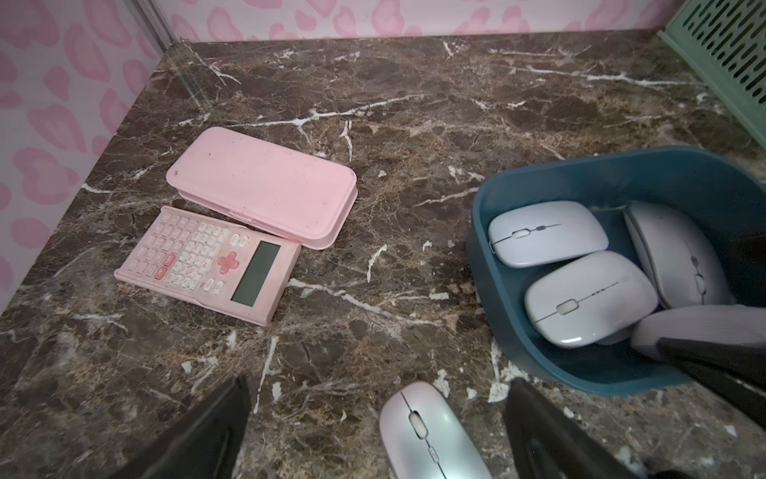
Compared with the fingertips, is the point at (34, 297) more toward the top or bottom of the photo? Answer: The point at (34, 297) is closer to the top edge than the fingertips.
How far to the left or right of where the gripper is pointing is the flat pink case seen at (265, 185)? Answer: Probably 11.4 cm left.
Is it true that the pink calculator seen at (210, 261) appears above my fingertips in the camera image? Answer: Yes.
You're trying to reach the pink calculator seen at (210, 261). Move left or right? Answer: For the pink calculator seen at (210, 261), it's left.
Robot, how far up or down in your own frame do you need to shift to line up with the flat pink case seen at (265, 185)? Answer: 0.8 cm up in the tool frame.
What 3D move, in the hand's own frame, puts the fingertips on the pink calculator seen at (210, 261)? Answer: It's 15.6 cm left, 4.6 cm down and 15.8 cm forward.
